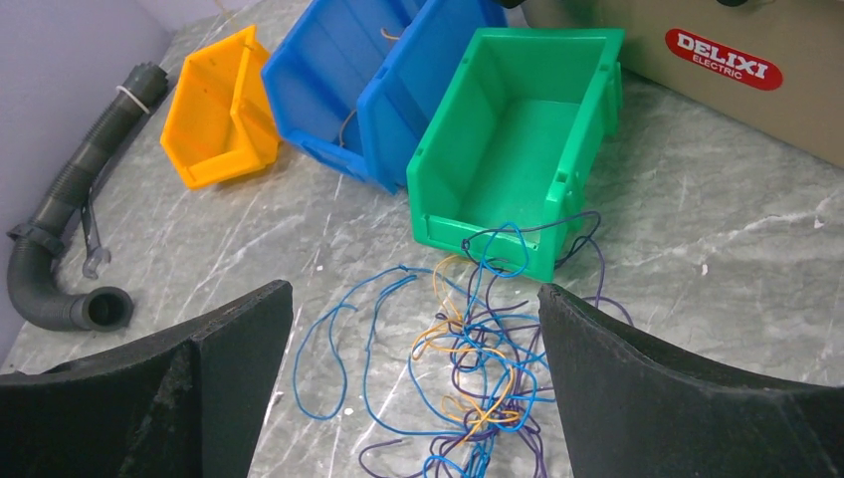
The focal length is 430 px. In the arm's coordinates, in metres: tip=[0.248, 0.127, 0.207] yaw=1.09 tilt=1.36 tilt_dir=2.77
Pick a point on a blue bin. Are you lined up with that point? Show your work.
Blue bin: at (338, 69)
Spot straight below the gripper: (537, 375)
Offset right in the picture: about -0.168 m
Offset up in the picture: about 0.320 m
Picture right, in the arm's axes = (cos(yaw), sin(yaw)) = (cos(1.09), sin(1.09)) = (0.462, 0.887)
Picture up, in the arm's axes = (-sin(yaw), cos(yaw)) = (-0.887, 0.462)
Move = offset right * picture right + offset up * picture up = -0.168 * (0.462, 0.887) + 0.320 * (-0.887, 0.462) = (-0.361, -0.001) m
Target = tip + move = (0.248, 0.127) + (-0.361, -0.001) = (-0.113, 0.126) m
Length of the move = sqrt((-0.361)^2 + (-0.001)^2) = 0.361 m
Lined up (within 0.02 m)? 0.361 >= 0.02, so no
